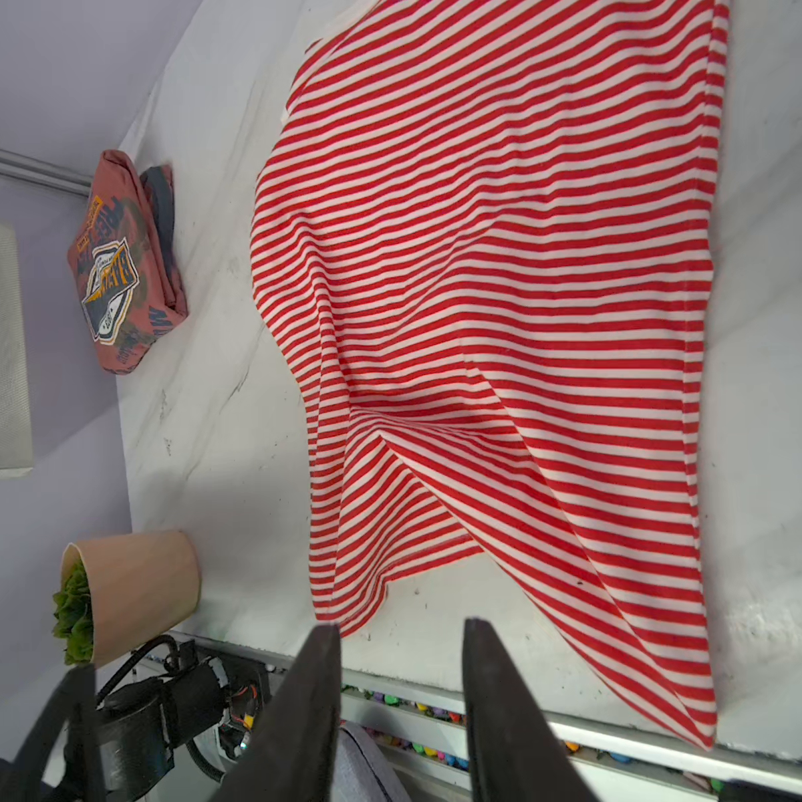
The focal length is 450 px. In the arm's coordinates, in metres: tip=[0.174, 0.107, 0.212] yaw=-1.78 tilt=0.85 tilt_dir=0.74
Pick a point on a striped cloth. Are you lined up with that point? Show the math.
Striped cloth: pixel (482, 260)
Where the gripper would land if lowered straight down: (638, 487)
Offset right in the picture ≈ -0.086 m
Offset up in the picture ≈ 0.122 m
Picture right, in the arm's axes = (cos(yaw), sin(yaw)) = (cos(-1.78), sin(-1.78)) = (-0.208, -0.978)
Picture up, in the arm's axes = (-sin(yaw), cos(yaw)) = (0.978, -0.208)
Move = offset right × picture right + offset up × picture up = -0.086 × (-0.208, -0.978) + 0.122 × (0.978, -0.208) = (0.137, 0.059) m
Goal = tip + move = (0.174, 0.107) + (0.137, 0.059) = (0.311, 0.166) m
Distance to move = √(0.137² + 0.059²) = 0.149 m
Lined up (within 0.02 m)? 0.149 ≥ 0.02, so no
